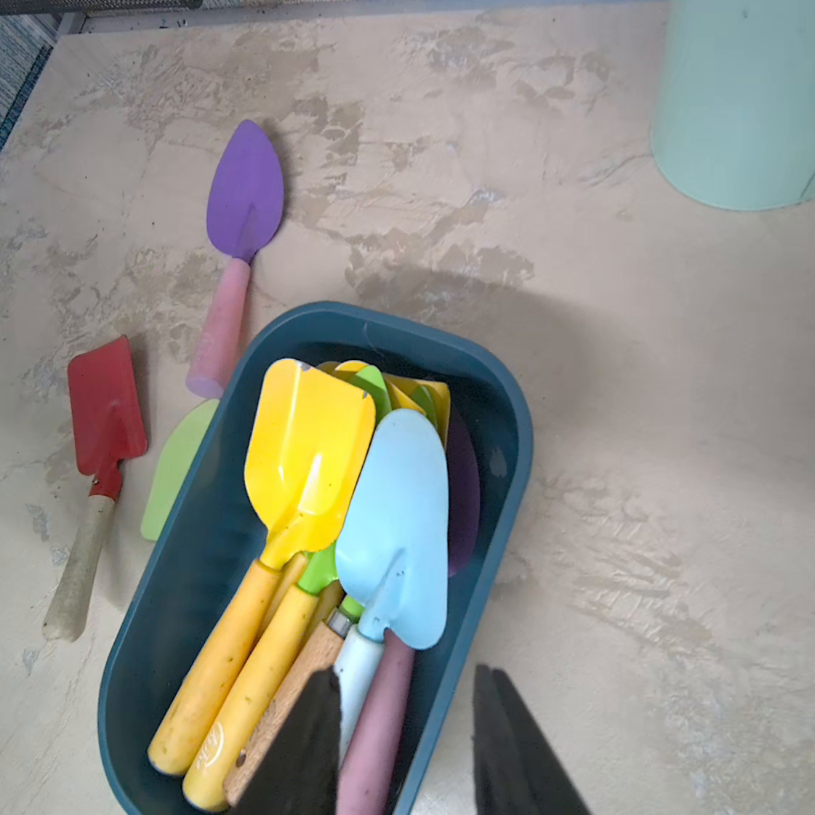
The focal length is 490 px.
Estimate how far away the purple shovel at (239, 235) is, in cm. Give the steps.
Real size ≈ 21.1 cm
Edges: (213, 397), (258, 126)
Size in the image = √((258 - 213)² + (397 - 126)²) = 275 px
Distance from the camera = focal length · real size / size in the image = 490 · 21.1 / 275 = 37.6 cm
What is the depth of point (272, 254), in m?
0.37
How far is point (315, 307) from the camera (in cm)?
26.2
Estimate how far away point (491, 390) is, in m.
0.24
